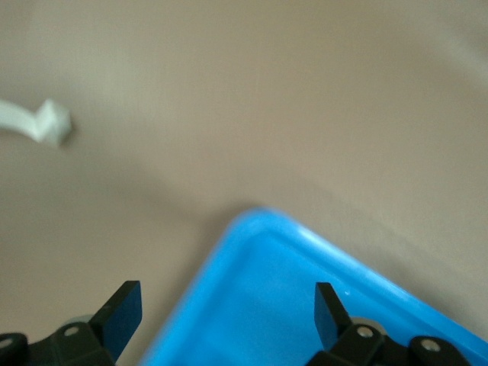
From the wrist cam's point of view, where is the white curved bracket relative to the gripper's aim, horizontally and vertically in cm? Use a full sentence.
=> Centering the claw on the white curved bracket means moving it 15.8 cm to the left and 10.5 cm up.
